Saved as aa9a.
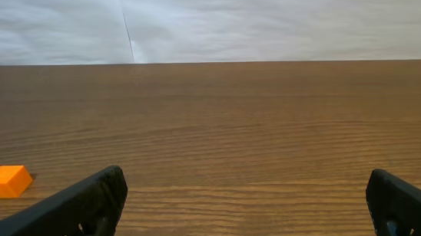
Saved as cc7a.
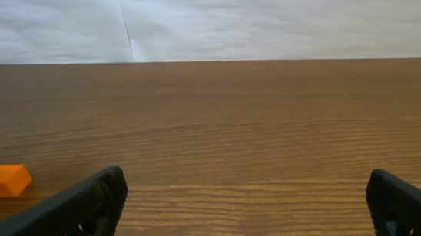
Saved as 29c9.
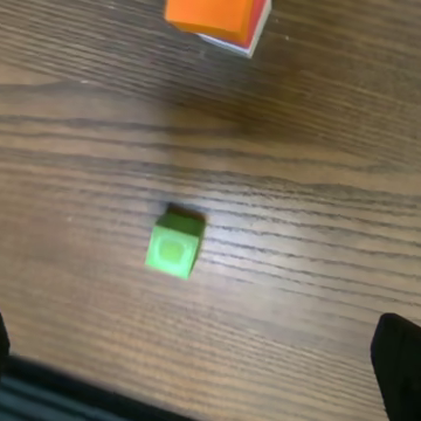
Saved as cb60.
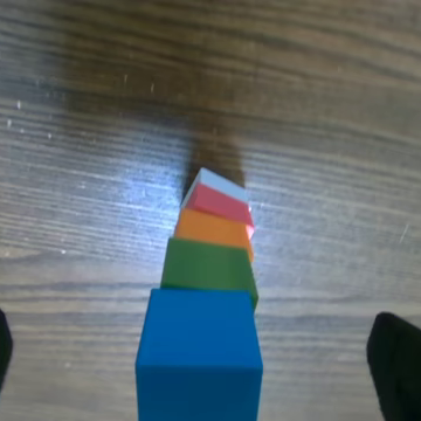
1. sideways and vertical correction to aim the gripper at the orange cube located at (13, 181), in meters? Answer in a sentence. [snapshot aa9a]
It needs 0.271 metres left and 0.142 metres down.
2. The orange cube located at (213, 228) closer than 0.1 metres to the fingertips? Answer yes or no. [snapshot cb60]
yes
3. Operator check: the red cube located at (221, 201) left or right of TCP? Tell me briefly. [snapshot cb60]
Right.
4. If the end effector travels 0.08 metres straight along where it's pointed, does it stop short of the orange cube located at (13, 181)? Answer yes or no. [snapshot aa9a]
yes
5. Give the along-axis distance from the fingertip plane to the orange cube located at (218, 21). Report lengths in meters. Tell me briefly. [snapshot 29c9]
0.067 metres.
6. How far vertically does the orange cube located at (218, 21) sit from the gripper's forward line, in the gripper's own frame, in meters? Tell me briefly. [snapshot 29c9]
Looks like 0.070 metres up.
